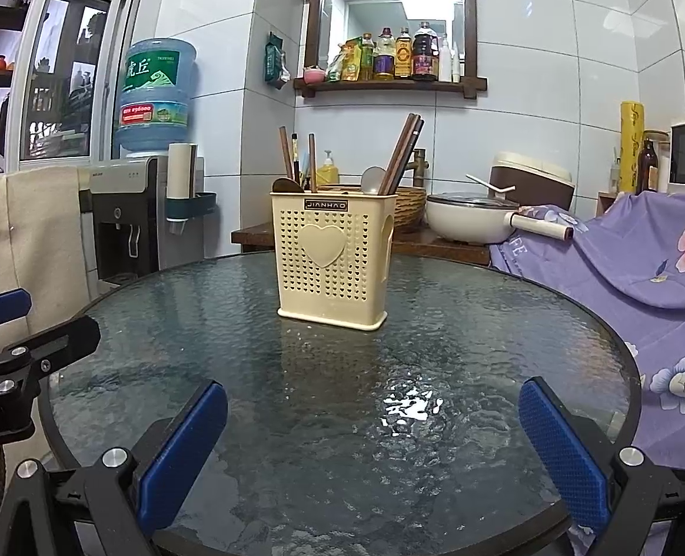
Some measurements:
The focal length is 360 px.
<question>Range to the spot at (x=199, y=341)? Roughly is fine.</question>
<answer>It's about 39 centimeters away.</answer>
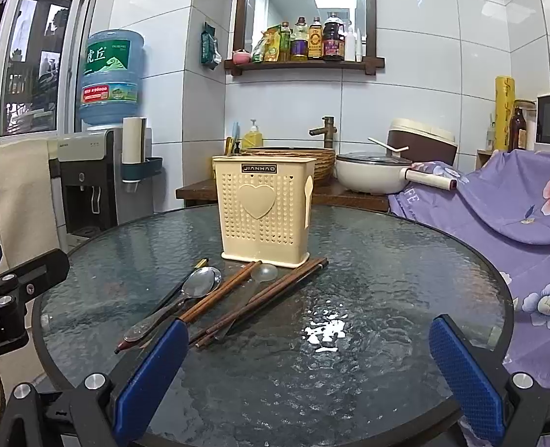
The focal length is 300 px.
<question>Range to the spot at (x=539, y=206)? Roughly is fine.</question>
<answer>It's about 61 centimeters away.</answer>
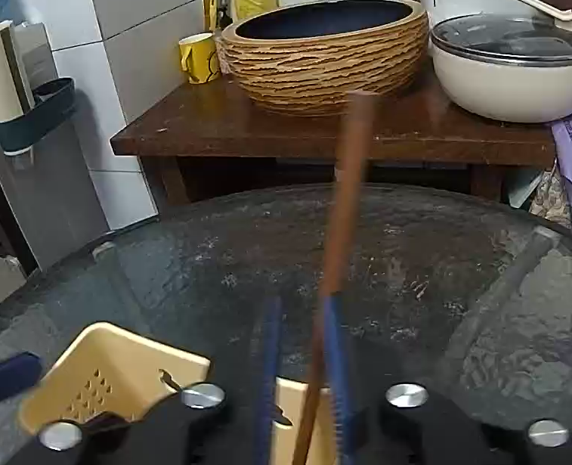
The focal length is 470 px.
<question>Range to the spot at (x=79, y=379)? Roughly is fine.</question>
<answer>It's about 21 centimeters away.</answer>
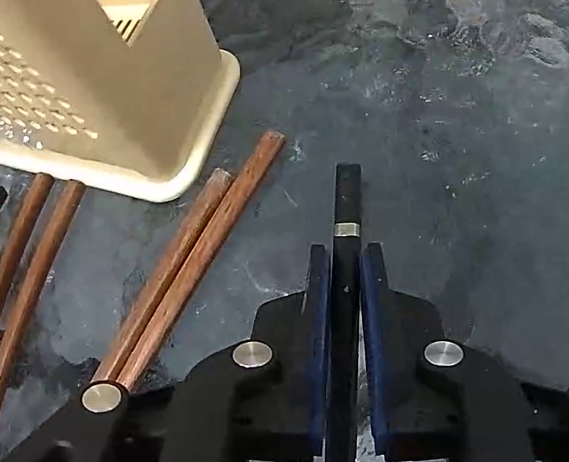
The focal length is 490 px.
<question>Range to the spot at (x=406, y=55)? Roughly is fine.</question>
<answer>It's about 16 centimeters away.</answer>
